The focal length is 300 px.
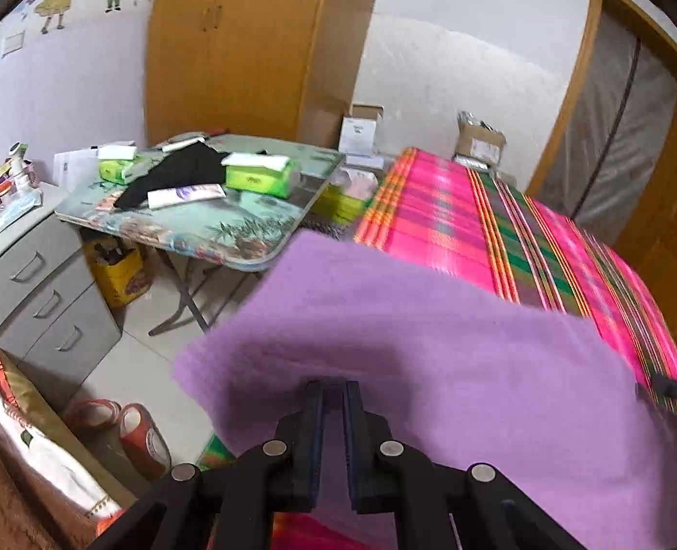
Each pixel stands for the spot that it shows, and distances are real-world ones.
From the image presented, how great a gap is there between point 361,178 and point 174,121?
85.9 centimetres

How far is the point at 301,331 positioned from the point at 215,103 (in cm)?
112.0

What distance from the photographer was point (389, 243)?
0.277 m

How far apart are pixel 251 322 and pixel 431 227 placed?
0.241m

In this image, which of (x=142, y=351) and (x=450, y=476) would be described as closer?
(x=450, y=476)

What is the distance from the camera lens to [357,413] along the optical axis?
95 mm

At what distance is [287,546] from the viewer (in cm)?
8.5

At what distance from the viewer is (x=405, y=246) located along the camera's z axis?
0.914ft

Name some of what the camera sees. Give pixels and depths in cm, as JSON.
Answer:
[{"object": "purple cloth", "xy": [435, 360], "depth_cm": 15.7}, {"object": "cluttered folding table", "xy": [222, 224], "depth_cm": 46.3}, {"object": "bed", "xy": [459, 215], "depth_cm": 37.2}]

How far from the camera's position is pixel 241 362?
13.3 centimetres

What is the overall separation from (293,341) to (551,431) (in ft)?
0.574

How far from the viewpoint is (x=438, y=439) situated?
0.127 metres

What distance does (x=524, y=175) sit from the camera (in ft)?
3.866

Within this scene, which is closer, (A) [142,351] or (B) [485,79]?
(A) [142,351]

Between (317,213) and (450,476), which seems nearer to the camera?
(450,476)

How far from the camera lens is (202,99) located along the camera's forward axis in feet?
3.011

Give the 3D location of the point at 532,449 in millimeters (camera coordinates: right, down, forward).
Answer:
(119, 100, 127)

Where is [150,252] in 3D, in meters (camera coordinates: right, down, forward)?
(-0.842, -0.125, 1.145)
